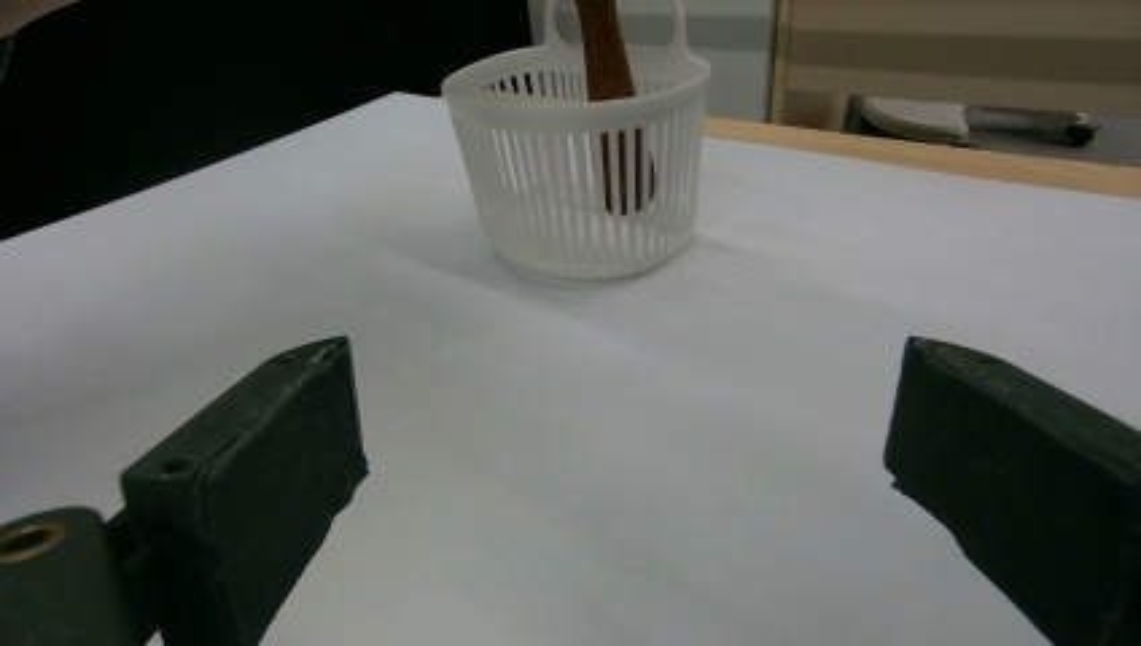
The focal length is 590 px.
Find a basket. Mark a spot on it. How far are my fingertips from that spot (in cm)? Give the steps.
Where the fingertips would meet: pixel (615, 356), depth: about 11.2 cm
Basket: pixel (579, 189), depth: about 27.2 cm
Forward = object depth - fingertip depth = 27.2 - 11.2 = 16.0 cm
Right of the fingertips: about -0.4 cm
Down from the fingertips: about -6.8 cm
Total distance = sqrt(forward^2 + right^2 + down^2) = sqrt(16.0^2 + (-0.4)^2 + (-6.8)^2) = 17.4 cm
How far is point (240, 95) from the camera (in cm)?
104.9
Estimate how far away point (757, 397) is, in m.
0.233
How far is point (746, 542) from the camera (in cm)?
18.4
